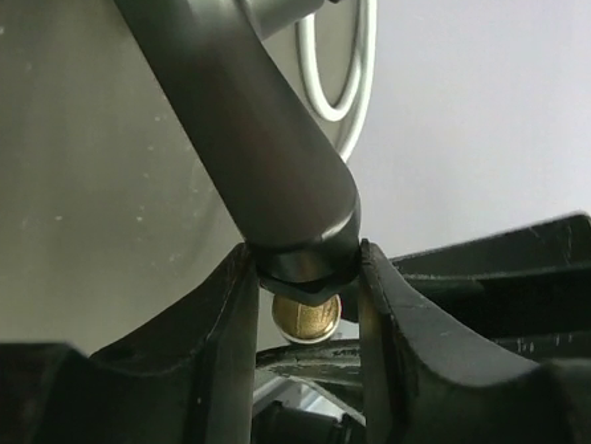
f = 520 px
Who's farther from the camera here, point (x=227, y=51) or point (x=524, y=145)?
Point (x=524, y=145).
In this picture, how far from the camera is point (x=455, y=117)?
714mm.
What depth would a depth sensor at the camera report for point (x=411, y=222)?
725mm.
